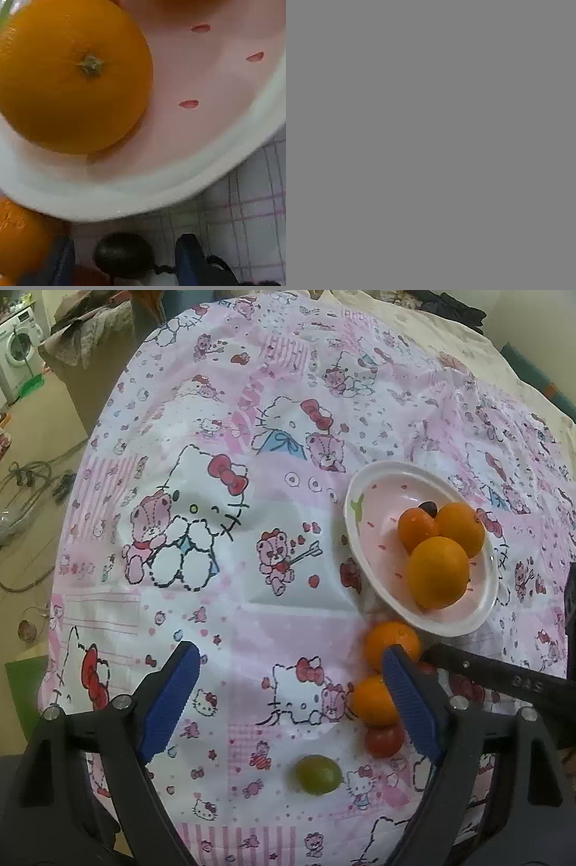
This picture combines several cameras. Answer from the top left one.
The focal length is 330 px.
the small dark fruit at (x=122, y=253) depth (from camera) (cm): 12.2
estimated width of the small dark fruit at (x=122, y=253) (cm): 2.4
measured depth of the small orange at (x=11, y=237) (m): 0.132
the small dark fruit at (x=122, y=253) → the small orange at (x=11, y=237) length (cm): 5.0
